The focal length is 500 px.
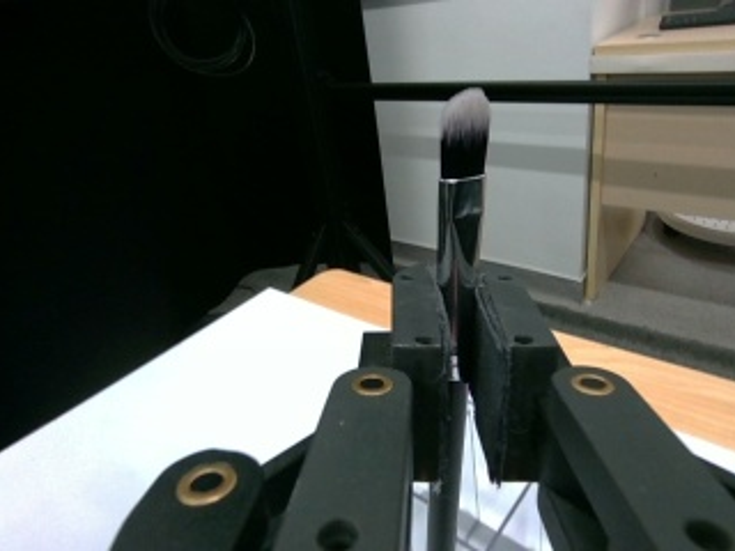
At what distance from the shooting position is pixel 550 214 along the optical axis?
56.69 inches

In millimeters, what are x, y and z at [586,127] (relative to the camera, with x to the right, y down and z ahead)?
(574, -387, 1257)

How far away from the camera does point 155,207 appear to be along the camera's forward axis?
1.391 m

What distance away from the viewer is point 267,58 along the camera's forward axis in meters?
1.446

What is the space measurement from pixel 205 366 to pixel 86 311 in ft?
3.219

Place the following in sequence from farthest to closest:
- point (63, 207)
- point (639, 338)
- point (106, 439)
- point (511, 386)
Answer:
point (639, 338)
point (63, 207)
point (106, 439)
point (511, 386)

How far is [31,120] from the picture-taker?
1131 millimetres

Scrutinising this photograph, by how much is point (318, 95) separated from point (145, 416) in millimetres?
1165

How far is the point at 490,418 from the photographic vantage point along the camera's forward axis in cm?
8.3

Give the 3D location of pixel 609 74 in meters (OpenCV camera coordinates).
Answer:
(0.575, -0.477, 1.134)

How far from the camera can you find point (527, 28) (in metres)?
1.214

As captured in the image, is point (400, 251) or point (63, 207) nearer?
point (63, 207)

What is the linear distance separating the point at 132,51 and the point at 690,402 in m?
1.382

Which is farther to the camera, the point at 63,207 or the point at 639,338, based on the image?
the point at 639,338

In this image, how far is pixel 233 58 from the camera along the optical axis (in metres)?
1.398

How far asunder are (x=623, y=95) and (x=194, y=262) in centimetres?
121.2

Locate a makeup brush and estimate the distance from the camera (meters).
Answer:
(462, 193), 0.089 meters

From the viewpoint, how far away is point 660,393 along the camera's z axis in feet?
1.272
